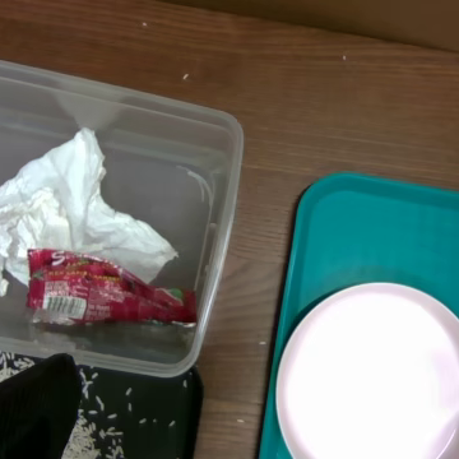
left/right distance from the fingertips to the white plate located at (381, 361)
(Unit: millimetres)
right 93 millimetres
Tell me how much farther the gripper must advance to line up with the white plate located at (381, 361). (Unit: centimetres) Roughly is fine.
21 centimetres
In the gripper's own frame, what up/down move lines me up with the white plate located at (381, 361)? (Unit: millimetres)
down 197 millimetres
